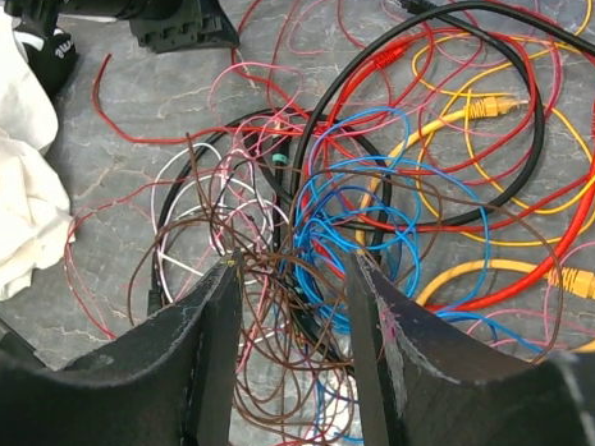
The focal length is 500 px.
Input: How much further from the lens than point (379, 428) is point (26, 332), in millimetres?
Output: 366 millimeters
Input: How far away does point (82, 115) sit from the point where this was shot, in millimetres?
Output: 544 millimeters
Input: Point (582, 162) — depth, in millimetres?
Output: 315 millimeters
Input: Along the viewing direction, how far away is point (385, 88), in millimetres?
Output: 395 millimeters
